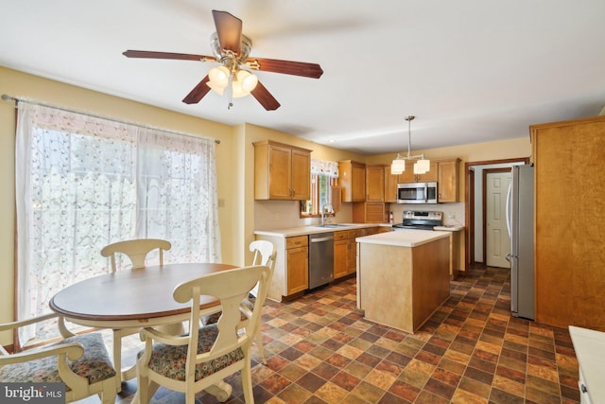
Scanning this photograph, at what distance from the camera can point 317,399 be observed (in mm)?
1797

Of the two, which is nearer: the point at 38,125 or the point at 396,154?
the point at 38,125

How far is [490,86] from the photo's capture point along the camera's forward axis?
262cm

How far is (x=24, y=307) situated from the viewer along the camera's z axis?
231 centimetres

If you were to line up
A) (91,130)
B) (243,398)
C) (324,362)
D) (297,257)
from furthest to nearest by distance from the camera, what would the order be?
(297,257) → (91,130) → (324,362) → (243,398)

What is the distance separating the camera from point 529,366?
213cm

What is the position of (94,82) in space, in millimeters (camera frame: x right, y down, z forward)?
(-1955, -1117, 2555)

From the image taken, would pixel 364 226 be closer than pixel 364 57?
No

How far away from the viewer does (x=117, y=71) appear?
2.34 meters

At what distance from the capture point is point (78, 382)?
133 cm

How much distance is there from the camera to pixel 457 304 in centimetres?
350

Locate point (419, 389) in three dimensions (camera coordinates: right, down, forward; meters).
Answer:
(0.81, 1.30, 1.89)

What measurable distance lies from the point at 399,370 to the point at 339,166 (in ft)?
13.1

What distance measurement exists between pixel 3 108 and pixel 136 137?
0.99 m

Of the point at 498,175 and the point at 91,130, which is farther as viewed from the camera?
the point at 498,175

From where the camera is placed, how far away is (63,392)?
1.29 metres

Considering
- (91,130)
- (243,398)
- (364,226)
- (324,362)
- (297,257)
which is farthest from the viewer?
(364,226)

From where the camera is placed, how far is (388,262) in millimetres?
2875

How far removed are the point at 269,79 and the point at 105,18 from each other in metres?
1.23

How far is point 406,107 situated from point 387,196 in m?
2.72

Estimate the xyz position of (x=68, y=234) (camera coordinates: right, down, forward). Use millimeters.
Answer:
(-2164, 297, 2520)

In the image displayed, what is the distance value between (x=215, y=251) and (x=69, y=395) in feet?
7.76

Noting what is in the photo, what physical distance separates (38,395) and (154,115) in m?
2.75
